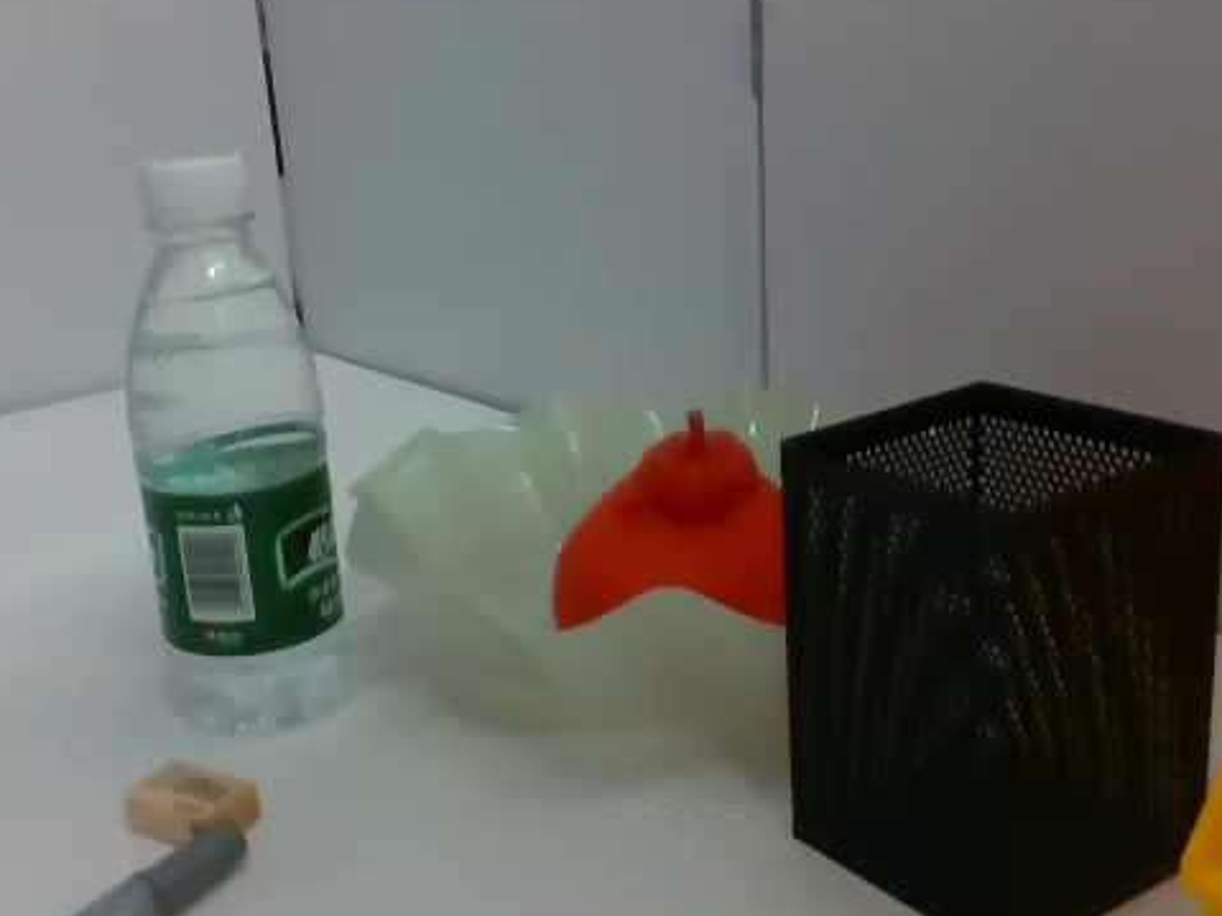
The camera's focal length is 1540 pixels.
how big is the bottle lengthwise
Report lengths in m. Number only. 0.178
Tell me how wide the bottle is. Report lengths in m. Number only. 0.058
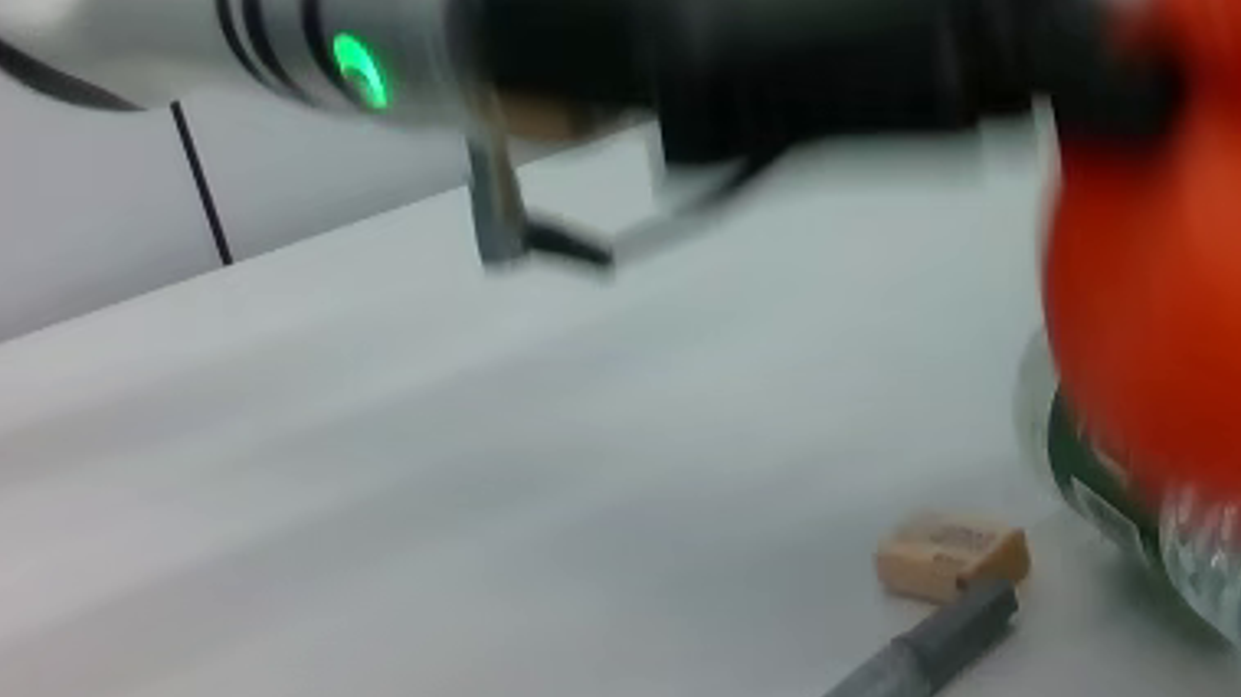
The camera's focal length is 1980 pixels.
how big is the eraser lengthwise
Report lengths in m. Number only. 0.038
